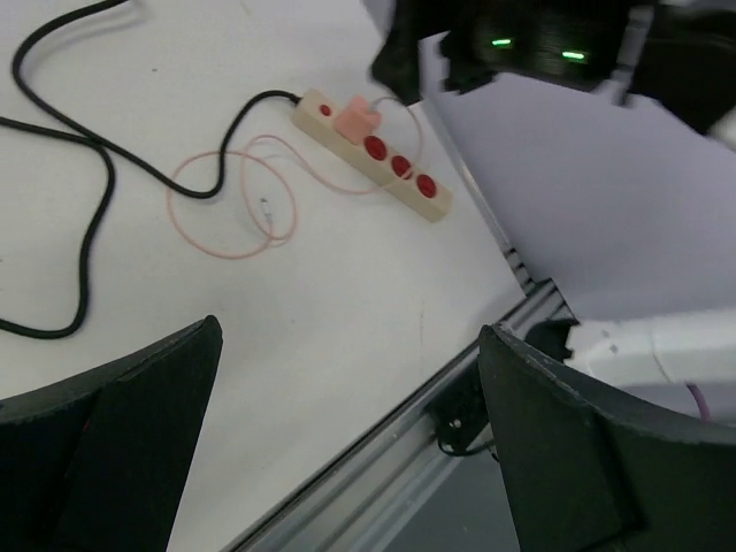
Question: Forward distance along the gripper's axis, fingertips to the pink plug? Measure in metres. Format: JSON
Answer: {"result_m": 0.405}

